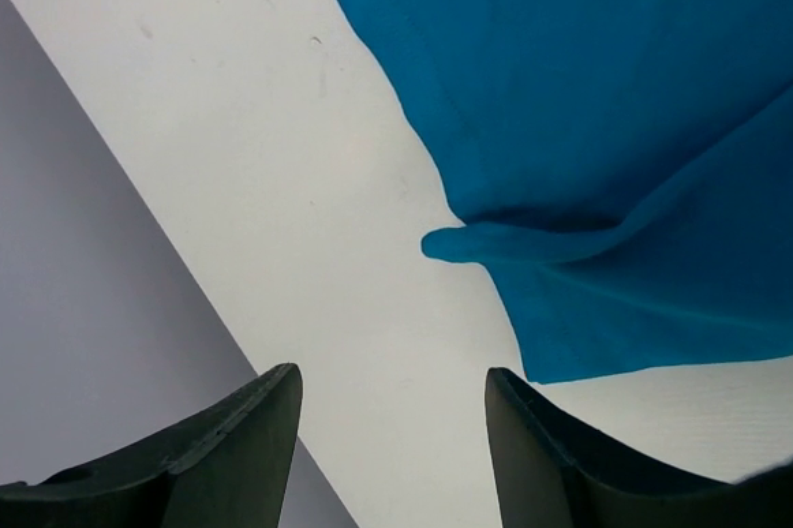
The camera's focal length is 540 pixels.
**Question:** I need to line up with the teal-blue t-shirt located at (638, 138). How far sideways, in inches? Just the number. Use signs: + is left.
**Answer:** -2.9

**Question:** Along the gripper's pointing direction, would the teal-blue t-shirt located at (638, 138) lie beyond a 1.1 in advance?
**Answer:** yes

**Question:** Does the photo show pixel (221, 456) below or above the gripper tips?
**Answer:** below

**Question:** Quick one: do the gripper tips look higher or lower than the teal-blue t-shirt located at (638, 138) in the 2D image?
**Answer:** lower

